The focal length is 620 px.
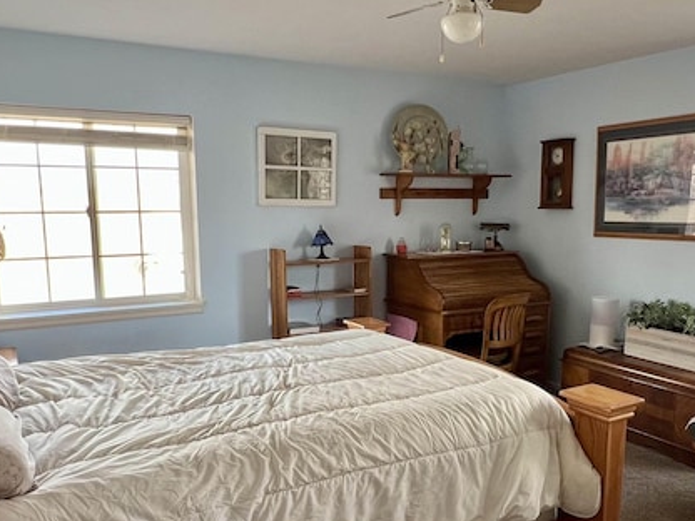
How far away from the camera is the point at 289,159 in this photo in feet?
14.1

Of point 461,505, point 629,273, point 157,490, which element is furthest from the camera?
point 629,273

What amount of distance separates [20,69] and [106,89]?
0.43 meters

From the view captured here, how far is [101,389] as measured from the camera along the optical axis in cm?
220

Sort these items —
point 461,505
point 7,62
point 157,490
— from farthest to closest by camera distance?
point 7,62, point 461,505, point 157,490

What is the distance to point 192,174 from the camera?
403 cm

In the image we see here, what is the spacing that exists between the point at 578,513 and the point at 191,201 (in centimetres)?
299

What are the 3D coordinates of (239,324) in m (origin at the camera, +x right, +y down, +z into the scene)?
(-0.72, 0.44, 4.22)

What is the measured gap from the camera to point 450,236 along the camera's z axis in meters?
4.93

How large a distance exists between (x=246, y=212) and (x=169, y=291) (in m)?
0.71

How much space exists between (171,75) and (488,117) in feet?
8.15

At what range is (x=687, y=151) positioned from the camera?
3.74m

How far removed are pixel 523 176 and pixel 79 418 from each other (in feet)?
12.9

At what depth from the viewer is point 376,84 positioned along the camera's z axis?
180 inches

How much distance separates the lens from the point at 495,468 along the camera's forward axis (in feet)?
6.19

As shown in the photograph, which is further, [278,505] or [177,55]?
[177,55]

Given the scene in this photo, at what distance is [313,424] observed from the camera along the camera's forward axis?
1.82 meters

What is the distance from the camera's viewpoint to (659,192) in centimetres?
392

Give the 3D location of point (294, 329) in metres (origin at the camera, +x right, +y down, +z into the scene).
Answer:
(-0.35, 0.48, 4.24)

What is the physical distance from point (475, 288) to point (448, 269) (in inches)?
9.2

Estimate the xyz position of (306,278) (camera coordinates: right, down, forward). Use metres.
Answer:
(-0.29, 0.13, 4.47)

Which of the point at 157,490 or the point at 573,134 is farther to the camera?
the point at 573,134

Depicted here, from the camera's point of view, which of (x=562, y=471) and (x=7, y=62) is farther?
(x=7, y=62)
